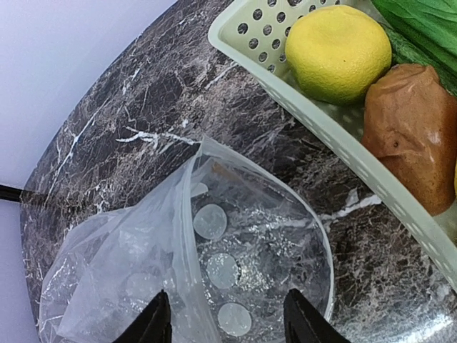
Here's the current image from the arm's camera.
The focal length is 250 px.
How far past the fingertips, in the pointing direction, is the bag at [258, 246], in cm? ~7.6 cm
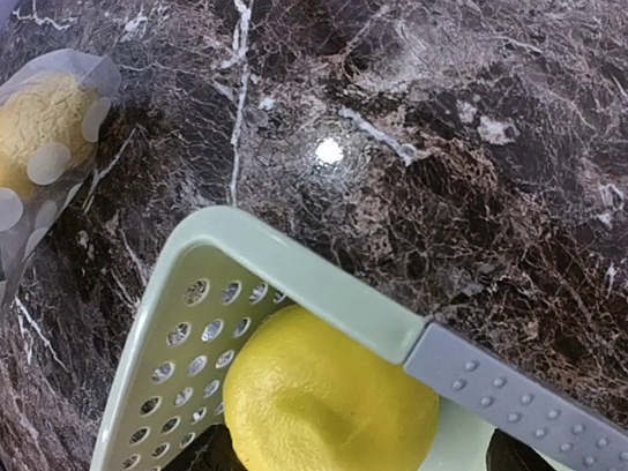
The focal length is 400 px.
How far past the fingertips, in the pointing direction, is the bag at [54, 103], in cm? ~13.1 cm
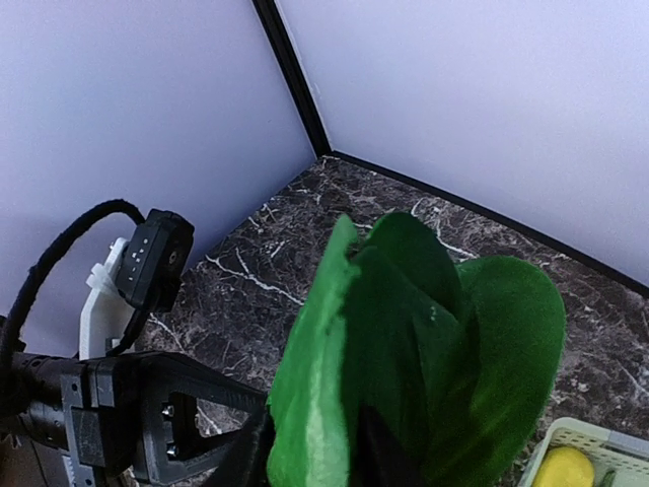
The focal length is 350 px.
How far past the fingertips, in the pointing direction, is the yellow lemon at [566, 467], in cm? ~4.8 cm
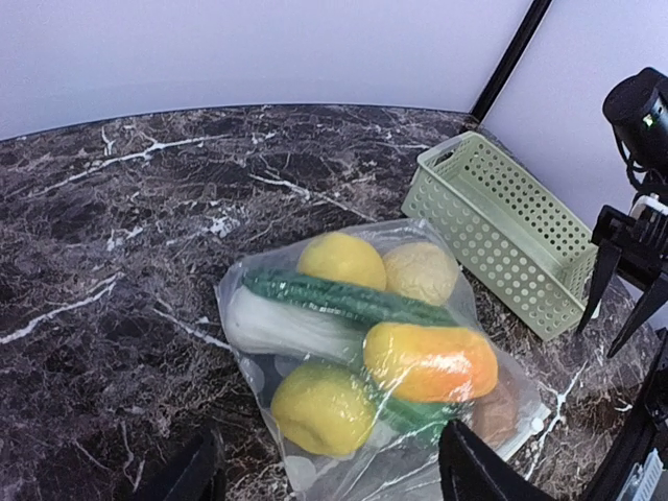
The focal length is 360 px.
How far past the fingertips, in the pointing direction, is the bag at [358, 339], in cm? ~13.2 cm
